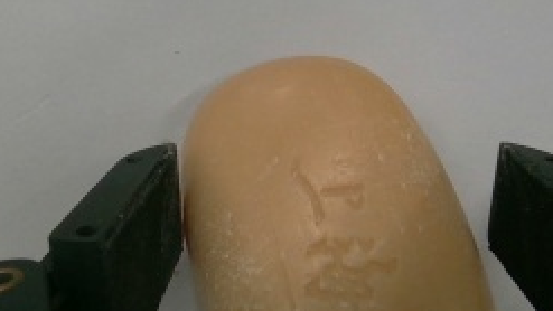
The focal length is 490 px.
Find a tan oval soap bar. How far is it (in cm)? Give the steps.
Position in the image: (345, 298)
Edge pixels: (195, 278), (464, 219)
Size in the image = √((464 - 195)² + (278 - 219)²) = 275 px
Actual size ≈ 4.8 cm
Distance from the camera = focal length × actual size / size in the image = 490 × 4.8 / 275 = 8.6 cm
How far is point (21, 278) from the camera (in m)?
0.065
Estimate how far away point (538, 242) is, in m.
0.082
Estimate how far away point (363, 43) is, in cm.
14.1
